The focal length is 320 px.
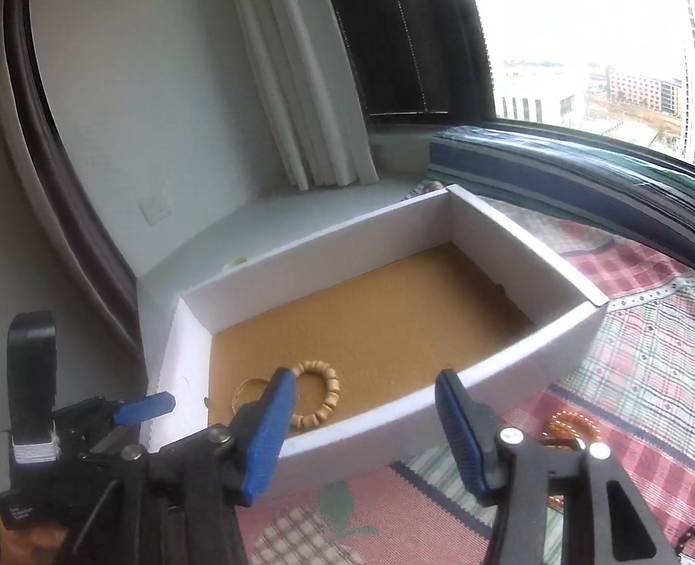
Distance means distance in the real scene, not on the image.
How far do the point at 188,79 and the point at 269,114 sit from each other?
29.9 centimetres

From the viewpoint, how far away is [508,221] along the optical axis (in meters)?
0.348

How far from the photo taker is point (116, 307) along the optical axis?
0.692m

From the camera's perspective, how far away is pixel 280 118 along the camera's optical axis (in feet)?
2.551

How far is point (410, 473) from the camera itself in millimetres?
255

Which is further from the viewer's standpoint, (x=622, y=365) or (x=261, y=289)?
(x=261, y=289)

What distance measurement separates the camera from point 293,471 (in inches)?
8.88

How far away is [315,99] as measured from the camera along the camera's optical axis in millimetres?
700

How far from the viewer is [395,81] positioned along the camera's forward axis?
785mm

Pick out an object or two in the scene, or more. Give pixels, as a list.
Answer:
- bead bracelet [319, 397]
- pale green ring [237, 261]
- bangle [247, 391]

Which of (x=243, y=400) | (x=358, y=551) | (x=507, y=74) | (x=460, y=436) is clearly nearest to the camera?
(x=460, y=436)

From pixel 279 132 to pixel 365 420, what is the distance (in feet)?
2.694

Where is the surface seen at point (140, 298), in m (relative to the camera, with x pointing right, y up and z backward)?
(-0.579, -0.039, -0.736)

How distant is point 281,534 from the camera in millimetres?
231

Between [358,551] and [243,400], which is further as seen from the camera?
[243,400]

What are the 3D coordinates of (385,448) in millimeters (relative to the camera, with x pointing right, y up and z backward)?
(31, -140, -237)

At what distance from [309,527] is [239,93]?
1076mm

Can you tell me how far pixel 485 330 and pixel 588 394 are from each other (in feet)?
0.501
